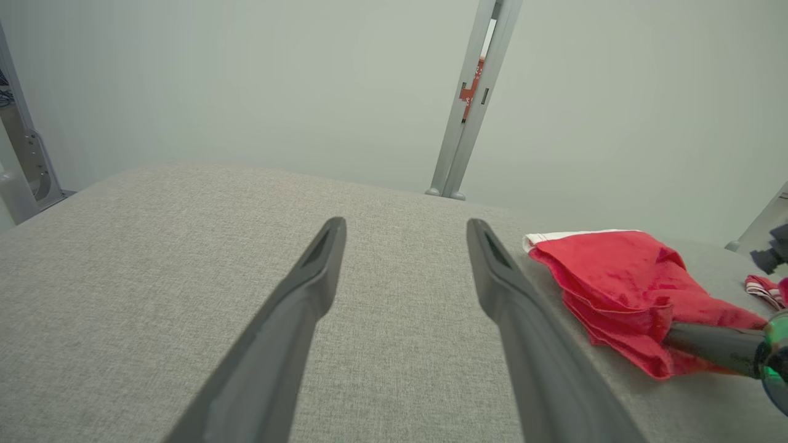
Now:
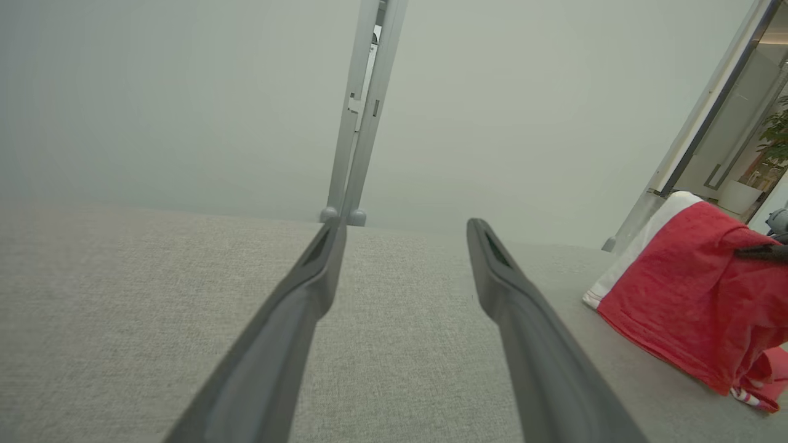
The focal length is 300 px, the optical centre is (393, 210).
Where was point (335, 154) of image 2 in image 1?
[442, 140]
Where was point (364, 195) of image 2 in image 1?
[465, 179]
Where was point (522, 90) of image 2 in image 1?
[640, 75]
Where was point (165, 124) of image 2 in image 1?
[307, 113]
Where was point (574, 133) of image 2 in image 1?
[697, 122]
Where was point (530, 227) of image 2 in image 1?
[637, 223]
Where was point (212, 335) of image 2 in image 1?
[389, 262]
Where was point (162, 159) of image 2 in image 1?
[302, 142]
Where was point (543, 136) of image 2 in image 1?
[660, 124]
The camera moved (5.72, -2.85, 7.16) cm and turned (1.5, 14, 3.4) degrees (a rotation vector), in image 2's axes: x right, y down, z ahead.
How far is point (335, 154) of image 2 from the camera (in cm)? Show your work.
Same point in image 1: (442, 140)
Lens distortion: small
Corrected for the turn = (442, 140) rotated by (-1.5, -14, -3.4) degrees = (364, 148)
Parallax in x = 364 - 335 = 29 px
Pixels from centre = 364 - 393 = -29 px
Depth = (focal length · move right - pixels from centre · move ahead) / parallax = (300 · 5.72 - (-29) · 7.16) / 29 = (1716 - (-207.64)) / 29 = 1923.64 / 29 = 66.3 cm
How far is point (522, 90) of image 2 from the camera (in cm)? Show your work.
Same point in image 1: (640, 75)
Lens distortion: too large to triangulate
Estimated depth ≈ 69.6 cm
